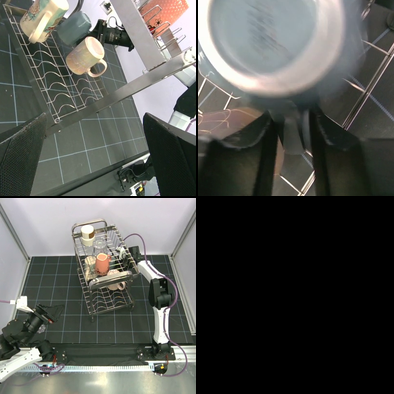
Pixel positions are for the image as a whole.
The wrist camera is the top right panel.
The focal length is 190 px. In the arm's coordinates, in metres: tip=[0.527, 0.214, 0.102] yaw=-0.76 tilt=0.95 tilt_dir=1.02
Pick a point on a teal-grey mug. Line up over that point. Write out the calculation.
Teal-grey mug: pixel (267, 25)
Where the gripper would land: (314, 101)
Offset right in the picture: about 0.004 m
Offset up in the picture: about 0.044 m
Picture right, in the arm's axes = (cos(yaw), sin(yaw)) = (cos(-0.76), sin(-0.76)) = (0.725, -0.689)
Picture up, in the arm's axes = (-sin(yaw), cos(yaw)) = (0.689, 0.725)
Move = offset right * picture right + offset up * picture up = 0.004 * (0.725, -0.689) + 0.044 * (0.689, 0.725) = (0.033, 0.029) m
Goal = tip + move = (0.527, 0.214) + (0.033, 0.029) = (0.560, 0.243) m
Distance to move = sqrt(0.033^2 + 0.029^2) = 0.044 m
Lined up before the move (within 0.02 m)? 0.044 >= 0.02, so no
